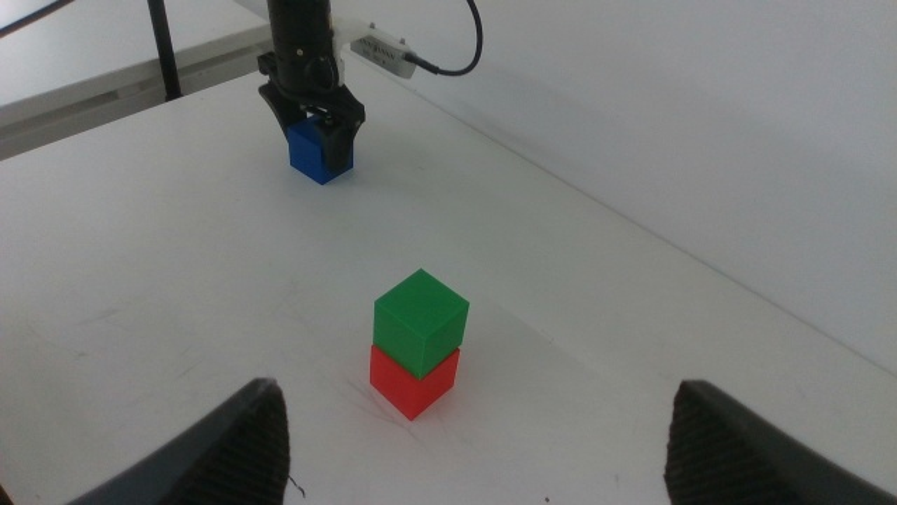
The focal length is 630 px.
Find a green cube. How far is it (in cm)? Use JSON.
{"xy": [422, 309], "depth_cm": 45.9}
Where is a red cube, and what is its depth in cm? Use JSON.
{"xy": [409, 392], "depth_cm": 49.6}
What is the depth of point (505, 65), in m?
0.740
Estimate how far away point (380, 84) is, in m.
0.864
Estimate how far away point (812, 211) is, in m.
0.589
